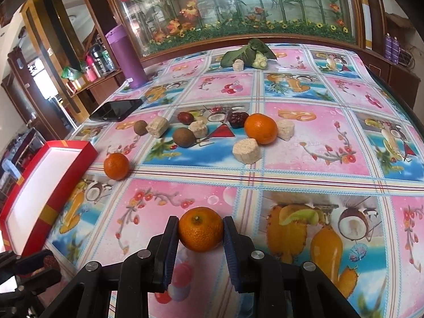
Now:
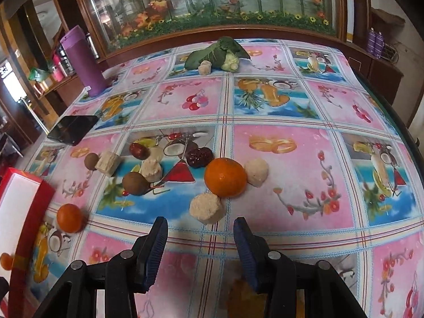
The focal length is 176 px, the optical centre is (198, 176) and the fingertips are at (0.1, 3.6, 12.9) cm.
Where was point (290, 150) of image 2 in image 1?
[311, 119]
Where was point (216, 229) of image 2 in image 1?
[254, 168]
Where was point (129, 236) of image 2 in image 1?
[175, 176]
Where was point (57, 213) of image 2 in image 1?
[104, 163]
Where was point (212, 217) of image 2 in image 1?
[252, 153]
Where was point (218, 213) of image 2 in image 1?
[256, 151]
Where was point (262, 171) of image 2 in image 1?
[289, 127]
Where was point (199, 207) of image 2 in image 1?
[240, 147]
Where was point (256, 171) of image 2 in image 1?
[285, 126]
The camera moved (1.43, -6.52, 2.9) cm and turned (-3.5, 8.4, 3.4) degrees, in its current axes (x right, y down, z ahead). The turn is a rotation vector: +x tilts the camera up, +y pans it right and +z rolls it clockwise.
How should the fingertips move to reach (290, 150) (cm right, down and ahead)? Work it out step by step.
In image 1: (311, 119)
Lens distortion: too large to triangulate
Estimated depth ≈ 17.1 cm
Right of the camera ≈ 9.9 cm
Down from the camera ≈ -2.7 cm
Offset = (right, down, depth) - fingertips = (9.9, -2.7, 17.1) - (0.1, 3.6, 12.9) = (9.8, -6.3, 4.2) cm
Is that point where the fingertips would close? no
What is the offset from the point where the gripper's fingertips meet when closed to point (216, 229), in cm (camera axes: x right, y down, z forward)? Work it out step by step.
In image 1: (254, 168)
Lens distortion: small
With the camera's turn undone = (254, 168) rotated by (3.5, -8.4, -3.4) degrees = (226, 155)
Shift in y = 155 - 229 = -74 px
Pixels from centre = 155 - 176 = -21 px
Depth = (focal length * move down - pixels from centre * move ahead) / shift = (176 * (-6.52) - (-21) * 2.9) / (-74) = (-1147.52 - (-60.9)) / (-74) = -1086.62 / (-74) = 14.7 cm
Right of the camera ≈ 1.5 cm
Down from the camera ≈ 4.7 cm
Offset = (right, down, depth) - fingertips = (1.5, 4.7, 14.7) - (0.1, 3.6, 12.9) = (1.4, 1.1, 1.8) cm
Is that point where the fingertips would close? maybe
